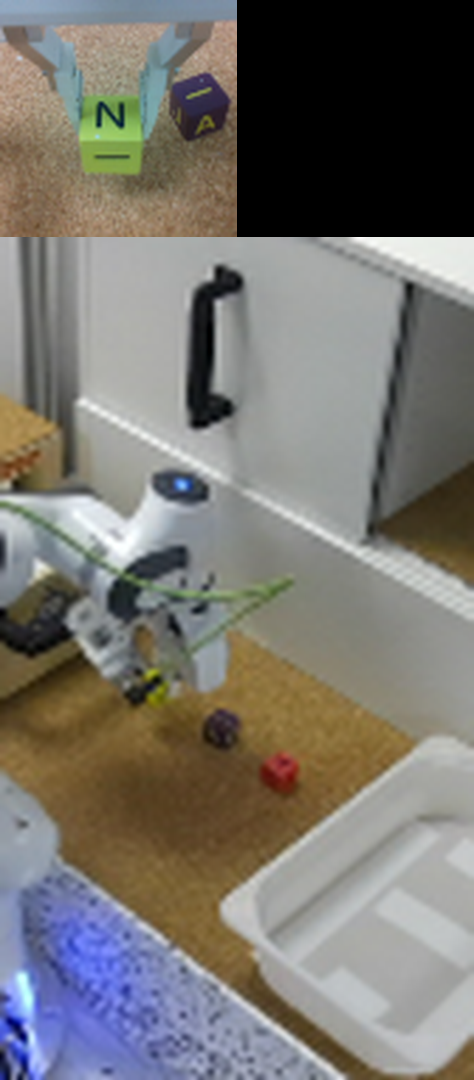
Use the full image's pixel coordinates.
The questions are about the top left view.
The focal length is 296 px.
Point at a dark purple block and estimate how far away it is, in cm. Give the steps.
Location: (198, 111)
Edge pixels: (189, 81), (209, 130)
Apparent size = √((209 - 189)² + (130 - 81)²) = 53 px
Physical size ≈ 4.3 cm
Depth = focal length · physical size / apparent size = 296 · 4.3 / 53 = 24.0 cm
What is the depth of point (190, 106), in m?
0.22
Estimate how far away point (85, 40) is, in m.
0.33
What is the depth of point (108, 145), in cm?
18.0
